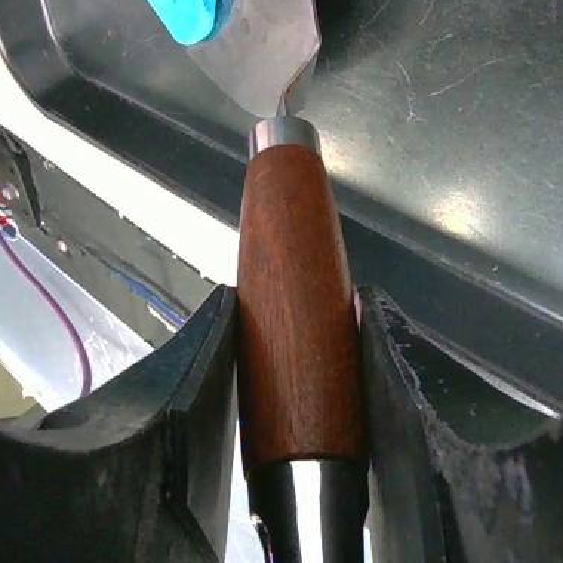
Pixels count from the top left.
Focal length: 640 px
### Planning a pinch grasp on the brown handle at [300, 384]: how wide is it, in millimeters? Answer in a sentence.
Side to side, the width of the brown handle at [300, 384] is about 22 millimeters.

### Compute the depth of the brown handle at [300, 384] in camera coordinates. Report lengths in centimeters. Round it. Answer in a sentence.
The camera is separated from the brown handle at [300, 384] by 11 centimeters.

